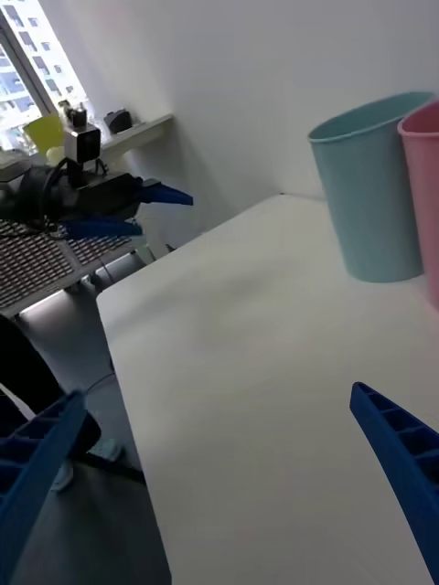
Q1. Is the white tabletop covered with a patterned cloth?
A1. No, the white tabletop is bare of any cloth.

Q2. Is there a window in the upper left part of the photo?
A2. Yes, a window is visible in the upper left part of the photo.

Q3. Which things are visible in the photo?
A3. The photo shows a white table, a light blue bin, a pink bin, a robotic arm with blue gripper fingers, a window, and part of a person's legs and shoes.

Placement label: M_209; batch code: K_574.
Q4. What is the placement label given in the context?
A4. The placement label is M_209.

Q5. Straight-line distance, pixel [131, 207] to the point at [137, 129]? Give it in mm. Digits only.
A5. 1122

